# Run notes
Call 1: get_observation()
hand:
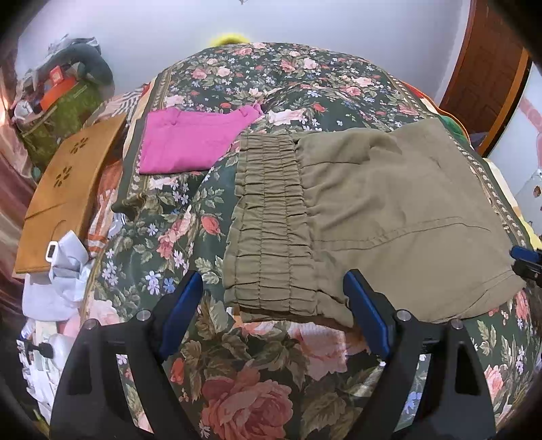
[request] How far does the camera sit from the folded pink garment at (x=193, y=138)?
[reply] Its depth is about 345 millimeters.
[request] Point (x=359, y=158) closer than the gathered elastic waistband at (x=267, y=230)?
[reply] No.
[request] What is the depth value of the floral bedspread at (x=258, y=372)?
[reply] Roughly 99 millimeters.
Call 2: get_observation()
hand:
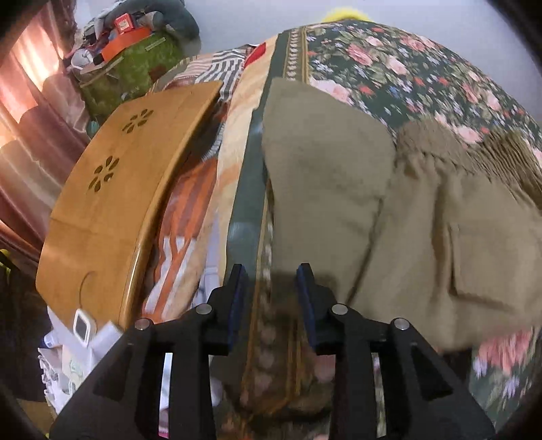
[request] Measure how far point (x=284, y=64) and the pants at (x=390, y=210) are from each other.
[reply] About 275 millimeters, straight-line.
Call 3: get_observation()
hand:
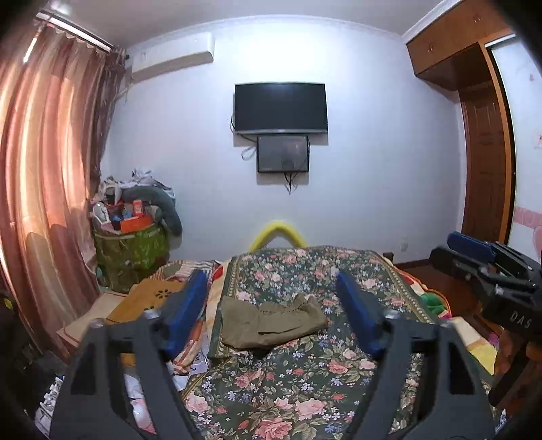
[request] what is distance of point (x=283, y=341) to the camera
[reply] Somewhere near 477 millimeters.
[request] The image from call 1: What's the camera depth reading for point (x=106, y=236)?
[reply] 318 millimeters or so.
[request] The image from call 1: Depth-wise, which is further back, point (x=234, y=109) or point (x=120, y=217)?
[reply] I think point (x=234, y=109).
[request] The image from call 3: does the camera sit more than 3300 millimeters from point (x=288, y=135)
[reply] No.
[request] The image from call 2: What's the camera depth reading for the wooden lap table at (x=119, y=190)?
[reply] 245 millimeters from the camera.
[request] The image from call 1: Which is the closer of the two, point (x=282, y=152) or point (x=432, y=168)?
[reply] Point (x=282, y=152), by the look of it.
